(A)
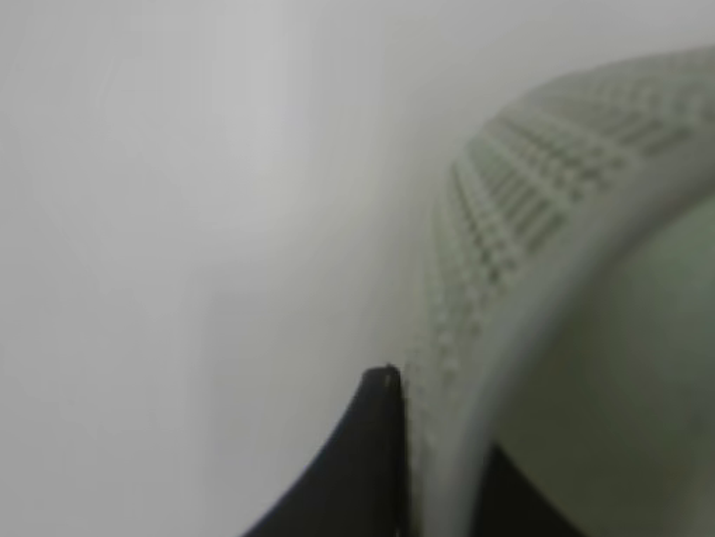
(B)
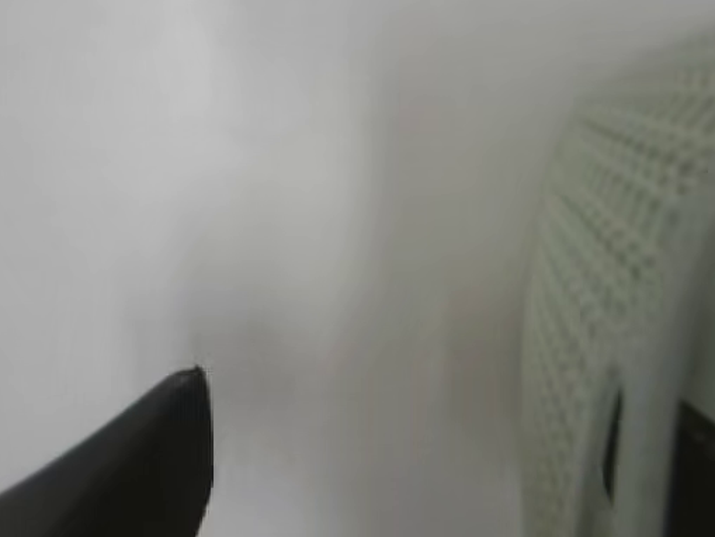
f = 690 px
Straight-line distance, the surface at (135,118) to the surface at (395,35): 5cm.
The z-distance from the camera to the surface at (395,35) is 14cm.
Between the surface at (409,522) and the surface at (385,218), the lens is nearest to the surface at (385,218).
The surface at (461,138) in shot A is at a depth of 19cm.
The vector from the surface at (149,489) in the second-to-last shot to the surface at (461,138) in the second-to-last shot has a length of 14cm.
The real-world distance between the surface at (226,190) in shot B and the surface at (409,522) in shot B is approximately 10cm.
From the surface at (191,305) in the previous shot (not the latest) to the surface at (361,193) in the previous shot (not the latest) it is 6cm.
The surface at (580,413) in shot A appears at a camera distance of 17cm.
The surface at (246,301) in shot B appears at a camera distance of 16cm.
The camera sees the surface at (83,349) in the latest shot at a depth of 16cm.
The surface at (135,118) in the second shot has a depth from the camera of 14cm.
